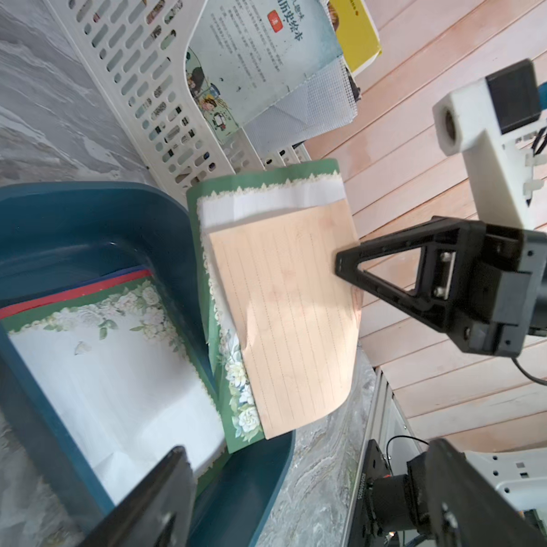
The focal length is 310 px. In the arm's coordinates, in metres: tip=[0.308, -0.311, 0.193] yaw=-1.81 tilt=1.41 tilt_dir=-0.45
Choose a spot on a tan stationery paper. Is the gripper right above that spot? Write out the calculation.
Tan stationery paper: pixel (295, 310)
Going straight down, the gripper lands at: (47, 533)
Offset right in the image ≈ 0.029 m
Offset up in the image ≈ 0.097 m
Image right, in the arm's axes = (cos(yaw), sin(yaw)) = (cos(-1.81), sin(-1.81)) = (-0.237, -0.972)
Image up, in the arm's axes = (-sin(yaw), cos(yaw)) = (0.972, -0.237)
Move = offset right · image right + offset up · image up = 0.029 · (-0.237, -0.972) + 0.097 · (0.972, -0.237) = (0.087, -0.051) m
Goal = tip + move = (0.308, -0.311) + (0.087, -0.051) = (0.395, -0.362) m
Length of the move = √(0.087² + (-0.051)²) = 0.101 m
Lined up (within 0.02 m)? 0.101 ≥ 0.02, so no
